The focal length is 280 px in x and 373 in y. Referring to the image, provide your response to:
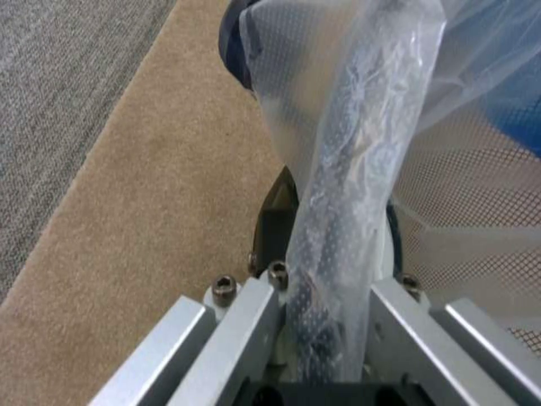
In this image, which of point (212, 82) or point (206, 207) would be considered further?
point (212, 82)

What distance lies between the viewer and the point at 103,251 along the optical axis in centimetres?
34.9

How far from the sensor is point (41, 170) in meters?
0.358

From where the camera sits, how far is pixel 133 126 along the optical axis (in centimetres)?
41.3

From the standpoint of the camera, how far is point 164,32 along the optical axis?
489 millimetres

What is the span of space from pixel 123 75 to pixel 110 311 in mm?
281

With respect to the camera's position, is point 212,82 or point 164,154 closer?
point 164,154

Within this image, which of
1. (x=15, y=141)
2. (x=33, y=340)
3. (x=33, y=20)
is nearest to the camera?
(x=33, y=340)

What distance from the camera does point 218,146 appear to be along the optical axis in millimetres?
454

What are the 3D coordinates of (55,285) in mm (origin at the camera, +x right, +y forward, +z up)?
(-254, 322, -72)

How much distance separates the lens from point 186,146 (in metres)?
0.436

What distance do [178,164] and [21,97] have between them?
22.3cm

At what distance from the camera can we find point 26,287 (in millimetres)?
314

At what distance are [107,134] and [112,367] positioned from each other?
23.8 cm

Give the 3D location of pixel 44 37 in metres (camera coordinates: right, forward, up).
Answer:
(-0.351, 0.424, 0.197)

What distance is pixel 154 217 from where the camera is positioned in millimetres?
386

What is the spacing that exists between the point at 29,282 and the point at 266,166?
0.335m

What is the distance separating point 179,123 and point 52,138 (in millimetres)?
172

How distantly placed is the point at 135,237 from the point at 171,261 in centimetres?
5.3

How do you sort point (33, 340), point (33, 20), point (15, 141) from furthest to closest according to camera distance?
point (33, 20), point (15, 141), point (33, 340)

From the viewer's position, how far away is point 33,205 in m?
0.343

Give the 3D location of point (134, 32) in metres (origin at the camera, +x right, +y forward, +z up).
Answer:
(-0.237, 0.478, 0.228)

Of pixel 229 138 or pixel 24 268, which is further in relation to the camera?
pixel 229 138
